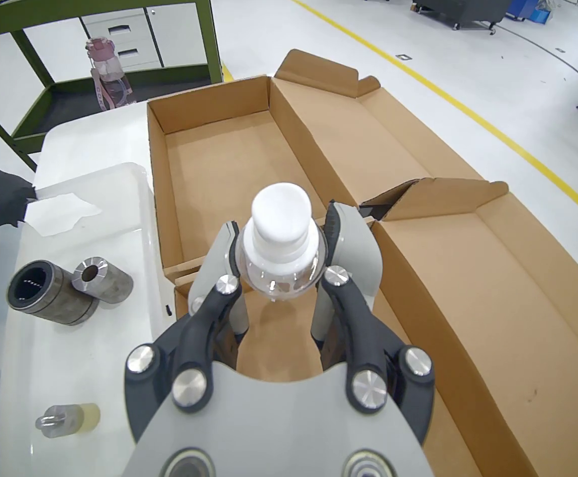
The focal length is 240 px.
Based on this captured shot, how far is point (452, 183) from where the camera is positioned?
261mm

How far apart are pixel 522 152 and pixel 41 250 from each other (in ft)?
6.864

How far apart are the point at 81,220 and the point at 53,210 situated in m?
0.031

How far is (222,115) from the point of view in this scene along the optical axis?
43.6cm

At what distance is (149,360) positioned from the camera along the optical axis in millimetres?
71

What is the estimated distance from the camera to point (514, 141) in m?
1.378

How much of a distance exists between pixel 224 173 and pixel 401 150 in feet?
1.009

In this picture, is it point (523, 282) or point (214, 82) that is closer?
point (523, 282)

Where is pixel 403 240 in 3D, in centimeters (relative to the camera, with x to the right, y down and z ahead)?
(11.8, 0.2, 24.6)

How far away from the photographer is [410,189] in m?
0.235

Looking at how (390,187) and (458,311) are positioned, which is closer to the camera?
(458,311)

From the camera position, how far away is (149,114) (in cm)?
35.9

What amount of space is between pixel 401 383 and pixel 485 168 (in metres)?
1.615

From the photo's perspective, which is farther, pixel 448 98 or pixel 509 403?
pixel 448 98

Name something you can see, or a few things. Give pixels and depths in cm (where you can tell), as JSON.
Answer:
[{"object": "white cap", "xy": [282, 215]}, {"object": "small pin", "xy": [67, 420], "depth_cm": 19.5}, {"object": "grey metal bush", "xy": [102, 279], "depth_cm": 24.5}, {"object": "dark sleeve", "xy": [52, 294], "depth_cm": 22.4}]

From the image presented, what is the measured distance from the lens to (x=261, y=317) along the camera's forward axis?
0.272 metres

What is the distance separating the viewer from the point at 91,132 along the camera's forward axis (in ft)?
1.449

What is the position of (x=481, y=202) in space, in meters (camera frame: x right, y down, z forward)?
(0.279, -0.052, 0.332)
